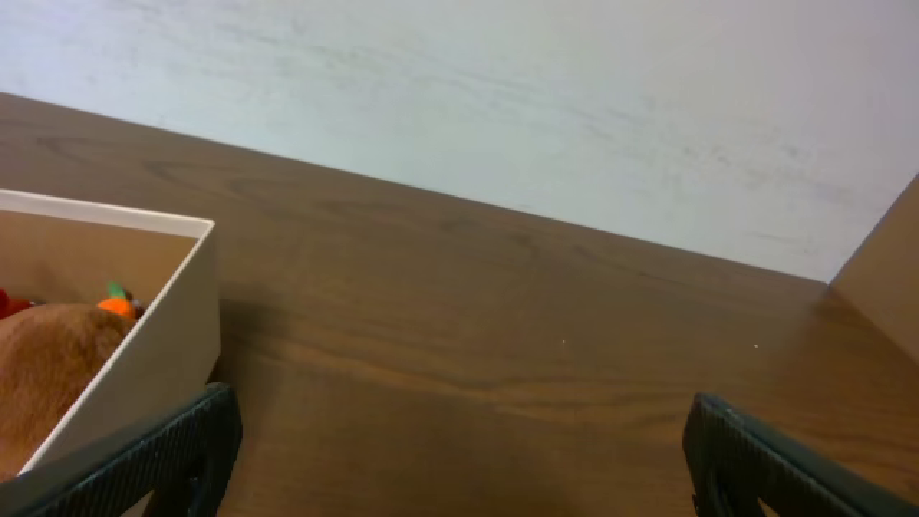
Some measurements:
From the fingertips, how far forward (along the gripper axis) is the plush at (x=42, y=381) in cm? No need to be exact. In the gripper's forward direction, the gap from the tips to the plush at (x=42, y=381) measures 7 cm.
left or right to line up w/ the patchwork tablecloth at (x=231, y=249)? I can't see the patchwork tablecloth here.
